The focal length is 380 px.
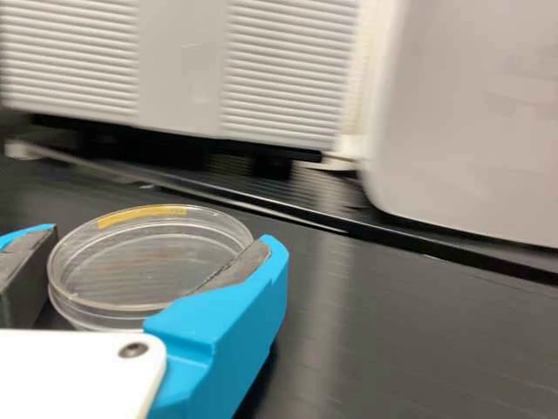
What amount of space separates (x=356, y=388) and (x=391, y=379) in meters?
0.01

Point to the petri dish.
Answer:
[132,271]

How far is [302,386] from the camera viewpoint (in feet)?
0.39

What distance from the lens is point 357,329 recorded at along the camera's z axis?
0.476 feet

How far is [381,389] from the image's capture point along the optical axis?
0.403 ft

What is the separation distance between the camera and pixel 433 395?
0.12 meters

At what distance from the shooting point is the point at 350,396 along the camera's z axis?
4.69 inches

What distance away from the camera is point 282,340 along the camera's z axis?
0.14 m

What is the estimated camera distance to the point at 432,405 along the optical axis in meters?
0.12

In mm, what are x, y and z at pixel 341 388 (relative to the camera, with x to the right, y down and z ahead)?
(20, 57, 121)

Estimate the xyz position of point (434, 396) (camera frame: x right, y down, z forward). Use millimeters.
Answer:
(50, 61, 123)

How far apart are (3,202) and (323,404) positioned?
6.93 inches

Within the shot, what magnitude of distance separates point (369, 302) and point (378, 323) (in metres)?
0.01

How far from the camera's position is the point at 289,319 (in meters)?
0.14
